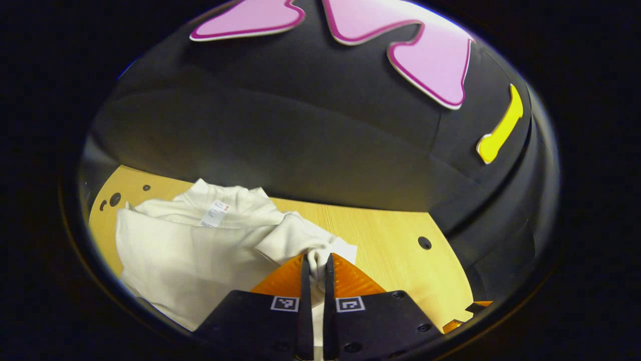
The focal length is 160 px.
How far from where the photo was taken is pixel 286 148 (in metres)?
0.214

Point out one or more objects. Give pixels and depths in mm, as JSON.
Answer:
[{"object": "wooden table", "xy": [390, 240], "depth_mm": 329}, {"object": "cream-white garment", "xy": [200, 251], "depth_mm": 177}]

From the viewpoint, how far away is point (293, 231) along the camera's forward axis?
0.159m

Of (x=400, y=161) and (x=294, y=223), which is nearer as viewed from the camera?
(x=294, y=223)

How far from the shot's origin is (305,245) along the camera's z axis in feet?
0.465

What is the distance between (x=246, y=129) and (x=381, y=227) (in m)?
0.364

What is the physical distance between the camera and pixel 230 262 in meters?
0.179

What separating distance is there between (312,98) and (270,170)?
5.86 inches

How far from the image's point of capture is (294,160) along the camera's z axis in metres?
0.237

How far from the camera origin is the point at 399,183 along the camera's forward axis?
11.53 inches

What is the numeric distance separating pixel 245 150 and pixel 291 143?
0.231 ft

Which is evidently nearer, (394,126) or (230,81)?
(230,81)

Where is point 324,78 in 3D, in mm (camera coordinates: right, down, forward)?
(4, -123, 132)

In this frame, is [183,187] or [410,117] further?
[183,187]

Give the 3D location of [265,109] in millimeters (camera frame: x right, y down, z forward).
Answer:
(-63, -98, 159)

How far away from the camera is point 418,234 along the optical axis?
37.0cm

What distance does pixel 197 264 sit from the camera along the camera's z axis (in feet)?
0.526

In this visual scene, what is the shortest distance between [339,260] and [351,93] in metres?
0.187
